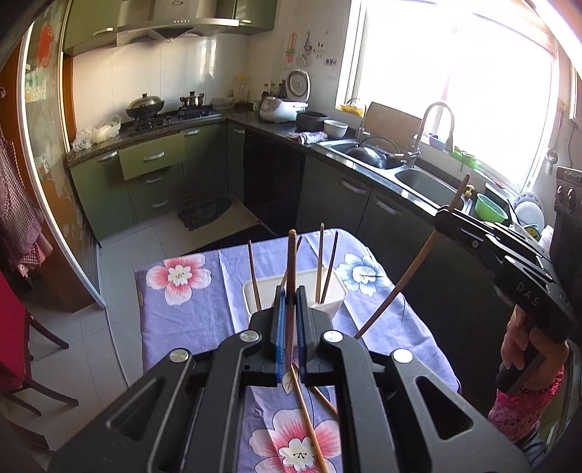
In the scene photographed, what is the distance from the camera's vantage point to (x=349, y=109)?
1.35 metres

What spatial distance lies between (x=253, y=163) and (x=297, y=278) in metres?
1.31

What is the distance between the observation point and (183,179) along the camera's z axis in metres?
1.59

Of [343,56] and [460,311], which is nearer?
[460,311]

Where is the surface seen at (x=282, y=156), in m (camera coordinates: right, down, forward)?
(-0.040, -0.467, 1.221)

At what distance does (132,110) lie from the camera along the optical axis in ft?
3.74

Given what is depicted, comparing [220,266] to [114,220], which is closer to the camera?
[220,266]

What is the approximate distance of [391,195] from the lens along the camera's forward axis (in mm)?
798

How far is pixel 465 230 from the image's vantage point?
12.6 cm

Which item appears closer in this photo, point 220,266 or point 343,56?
point 220,266

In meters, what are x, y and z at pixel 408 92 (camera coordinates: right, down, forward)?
(0.768, -0.945, 1.067)

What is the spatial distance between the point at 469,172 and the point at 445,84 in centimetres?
55.3

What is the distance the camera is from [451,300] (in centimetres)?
70.6

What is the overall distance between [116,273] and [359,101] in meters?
2.16

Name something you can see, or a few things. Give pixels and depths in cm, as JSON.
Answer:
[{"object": "flowered tablecloth", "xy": [189, 309], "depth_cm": 42.4}, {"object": "white holder", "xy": [337, 291], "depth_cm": 31.7}]

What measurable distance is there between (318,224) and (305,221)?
0.328 feet

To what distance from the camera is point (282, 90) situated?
157.6 centimetres

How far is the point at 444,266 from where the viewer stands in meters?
0.70
